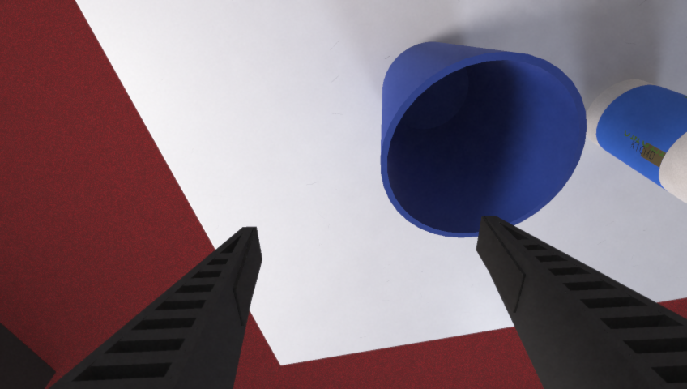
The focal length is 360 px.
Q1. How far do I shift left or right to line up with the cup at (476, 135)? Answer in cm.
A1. right by 8.0 cm

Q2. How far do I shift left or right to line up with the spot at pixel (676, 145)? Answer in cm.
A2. right by 17.6 cm

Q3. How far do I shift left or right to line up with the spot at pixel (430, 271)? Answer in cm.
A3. right by 7.9 cm

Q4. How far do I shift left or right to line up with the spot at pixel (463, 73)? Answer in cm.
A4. right by 7.7 cm

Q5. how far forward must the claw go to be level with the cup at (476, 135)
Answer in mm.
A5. around 111 mm

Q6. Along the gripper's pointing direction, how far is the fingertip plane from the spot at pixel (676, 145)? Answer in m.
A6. around 0.073 m

